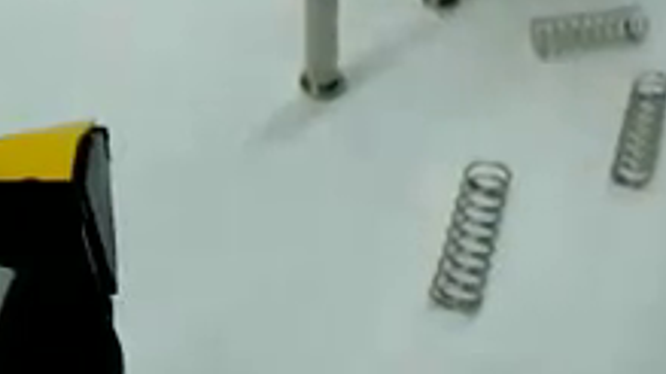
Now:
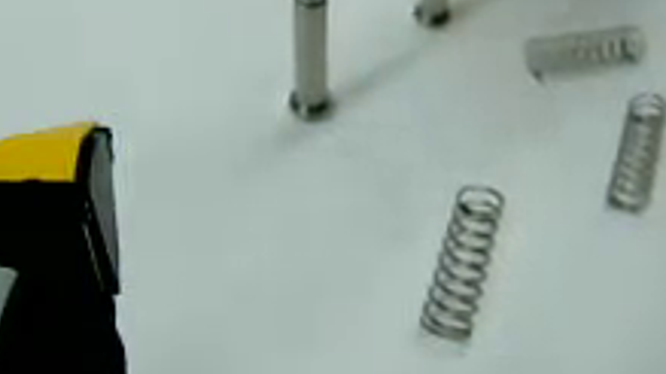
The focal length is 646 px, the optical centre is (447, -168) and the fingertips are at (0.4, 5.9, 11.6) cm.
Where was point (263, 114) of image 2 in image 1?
[274, 94]
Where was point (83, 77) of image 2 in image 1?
[95, 63]
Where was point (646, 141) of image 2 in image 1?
[649, 118]
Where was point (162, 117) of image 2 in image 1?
[170, 104]
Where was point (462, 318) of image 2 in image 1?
[471, 290]
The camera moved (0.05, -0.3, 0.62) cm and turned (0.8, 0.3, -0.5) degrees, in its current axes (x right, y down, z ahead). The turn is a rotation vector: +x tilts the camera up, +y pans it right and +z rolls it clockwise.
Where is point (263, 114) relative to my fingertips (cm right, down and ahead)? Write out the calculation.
Same point in image 1: (274, 94)
Lens distortion: too large to triangulate
Estimated depth ≈ 21.9 cm
Right of the camera ≈ -6.9 cm
Down from the camera ≈ 10.5 cm
From the fingertips = (right, down, depth) - fingertips = (-6.9, 10.5, 21.9) - (0.4, 5.9, 11.6) = (-7.3, 4.6, 10.3) cm
If I closed now, would that point be between the fingertips? no
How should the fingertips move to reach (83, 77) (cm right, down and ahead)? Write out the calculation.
Same point in image 1: (95, 63)
Lens distortion: too large to triangulate
Estimated depth ≈ 21.4 cm
Right of the camera ≈ -14.4 cm
Down from the camera ≈ 9.7 cm
From the fingertips = (right, down, depth) - fingertips = (-14.4, 9.7, 21.4) - (0.4, 5.9, 11.6) = (-14.8, 3.8, 9.8) cm
If I closed now, would that point be between the fingertips? no
